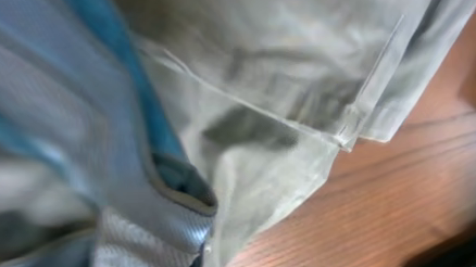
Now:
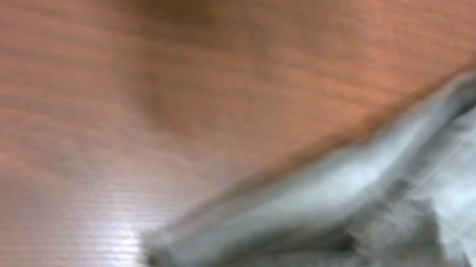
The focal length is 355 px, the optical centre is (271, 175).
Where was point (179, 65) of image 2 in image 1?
out of view
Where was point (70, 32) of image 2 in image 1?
out of view
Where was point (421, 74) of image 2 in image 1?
out of view
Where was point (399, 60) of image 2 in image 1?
out of view
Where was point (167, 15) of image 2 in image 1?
out of view
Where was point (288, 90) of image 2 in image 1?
out of view
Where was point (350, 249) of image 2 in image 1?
out of view
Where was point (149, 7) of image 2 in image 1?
out of view
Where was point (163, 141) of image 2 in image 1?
out of view
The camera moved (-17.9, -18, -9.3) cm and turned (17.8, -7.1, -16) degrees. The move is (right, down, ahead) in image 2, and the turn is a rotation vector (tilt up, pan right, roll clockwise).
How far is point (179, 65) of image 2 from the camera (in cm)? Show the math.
Same point in image 1: out of view, so can't triangulate
Estimated depth ≈ 17.2 cm
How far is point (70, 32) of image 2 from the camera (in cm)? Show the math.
Same point in image 1: out of view, so can't triangulate
Estimated depth ≈ 15.8 cm
